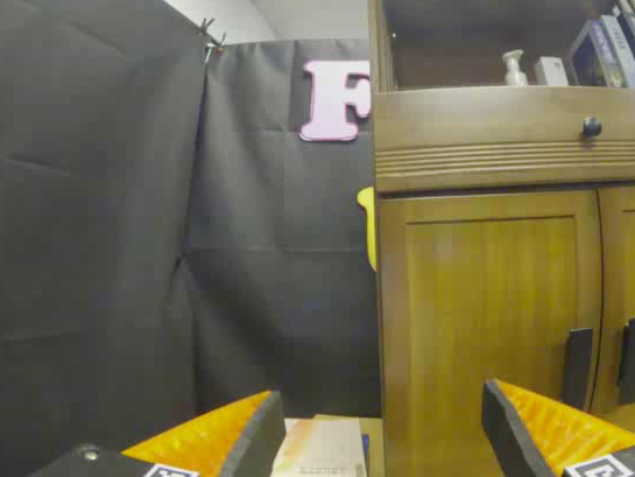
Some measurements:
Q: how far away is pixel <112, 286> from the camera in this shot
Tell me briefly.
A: 0.789 meters from the camera.
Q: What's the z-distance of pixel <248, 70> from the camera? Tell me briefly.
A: The depth is 1.238 meters.
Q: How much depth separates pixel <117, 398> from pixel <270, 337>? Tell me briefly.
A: Around 0.351 meters, I think.
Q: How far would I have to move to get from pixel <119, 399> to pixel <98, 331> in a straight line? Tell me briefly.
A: My estimate is 0.190 meters.
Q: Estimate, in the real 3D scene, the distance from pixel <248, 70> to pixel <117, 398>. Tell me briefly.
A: 1.254 meters or so.
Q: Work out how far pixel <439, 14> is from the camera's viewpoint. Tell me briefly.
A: Somewhere near 0.747 meters.
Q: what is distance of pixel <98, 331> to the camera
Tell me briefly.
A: It's about 0.722 meters away.
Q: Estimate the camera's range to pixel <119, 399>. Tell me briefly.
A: Looks like 0.720 meters.
